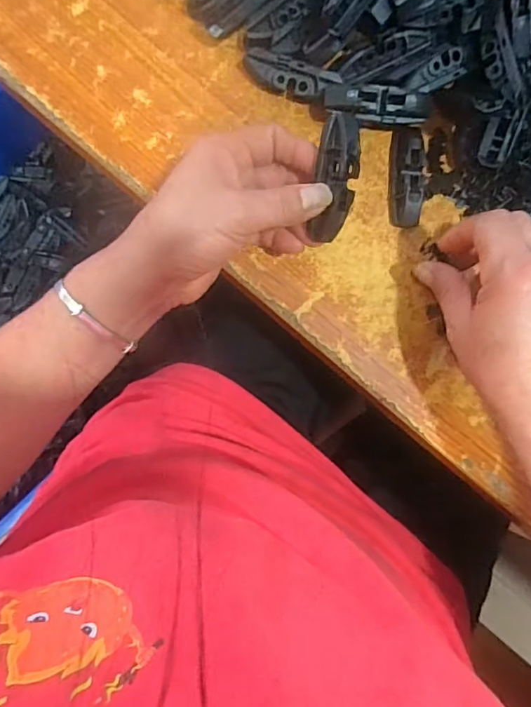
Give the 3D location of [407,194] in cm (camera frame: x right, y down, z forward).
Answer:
(10.0, -11.2, 36.2)

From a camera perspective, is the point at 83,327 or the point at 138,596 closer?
the point at 138,596

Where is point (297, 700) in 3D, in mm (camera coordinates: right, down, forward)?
(12, 132, 191)

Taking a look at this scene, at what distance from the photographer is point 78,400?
12.51 inches

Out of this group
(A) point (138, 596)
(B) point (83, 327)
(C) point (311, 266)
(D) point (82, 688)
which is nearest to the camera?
(D) point (82, 688)

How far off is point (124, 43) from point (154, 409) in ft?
0.908

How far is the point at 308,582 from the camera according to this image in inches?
9.98

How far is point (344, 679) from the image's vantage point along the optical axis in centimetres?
20.8

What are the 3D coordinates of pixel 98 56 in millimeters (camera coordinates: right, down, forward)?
(-118, -209, 359)

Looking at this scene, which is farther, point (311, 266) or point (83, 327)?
point (311, 266)

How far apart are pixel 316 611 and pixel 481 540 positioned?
0.299 m

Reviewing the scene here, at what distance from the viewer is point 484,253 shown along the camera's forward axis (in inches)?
11.64

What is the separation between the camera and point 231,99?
36.9cm

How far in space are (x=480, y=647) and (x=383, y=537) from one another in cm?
39.9

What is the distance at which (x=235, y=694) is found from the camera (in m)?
0.182

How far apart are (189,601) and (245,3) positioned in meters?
0.369

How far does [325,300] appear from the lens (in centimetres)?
36.7

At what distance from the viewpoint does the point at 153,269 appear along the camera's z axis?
279mm

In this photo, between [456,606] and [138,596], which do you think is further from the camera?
[456,606]

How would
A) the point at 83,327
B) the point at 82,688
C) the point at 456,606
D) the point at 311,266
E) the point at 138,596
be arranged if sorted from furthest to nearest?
the point at 456,606
the point at 311,266
the point at 83,327
the point at 138,596
the point at 82,688

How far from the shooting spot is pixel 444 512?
19.12 inches

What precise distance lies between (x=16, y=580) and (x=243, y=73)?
1.147ft

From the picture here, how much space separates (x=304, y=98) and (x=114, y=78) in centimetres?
13.5
